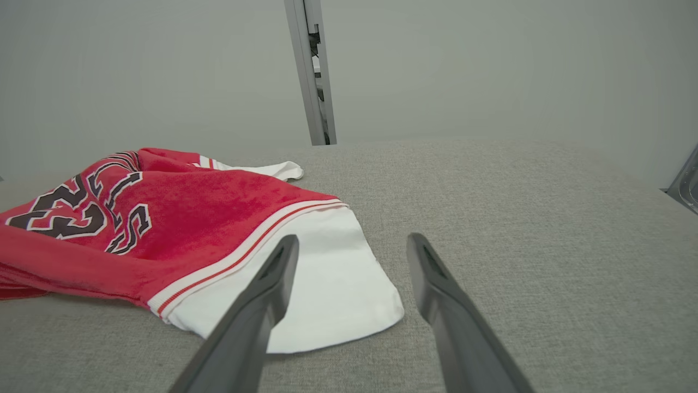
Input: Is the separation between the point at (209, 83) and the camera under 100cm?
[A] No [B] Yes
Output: [B] Yes
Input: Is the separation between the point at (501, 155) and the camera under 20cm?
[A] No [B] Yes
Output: [A] No
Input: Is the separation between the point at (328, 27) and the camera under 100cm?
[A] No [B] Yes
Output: [B] Yes
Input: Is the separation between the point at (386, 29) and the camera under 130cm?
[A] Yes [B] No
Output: [A] Yes
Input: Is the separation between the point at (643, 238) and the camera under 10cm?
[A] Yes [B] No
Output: [B] No
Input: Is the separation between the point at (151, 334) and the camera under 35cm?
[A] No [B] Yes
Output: [B] Yes
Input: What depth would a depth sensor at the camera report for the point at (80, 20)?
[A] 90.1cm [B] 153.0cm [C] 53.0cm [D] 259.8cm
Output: [C] 53.0cm
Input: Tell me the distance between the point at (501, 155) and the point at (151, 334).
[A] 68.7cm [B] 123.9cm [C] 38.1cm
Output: [C] 38.1cm
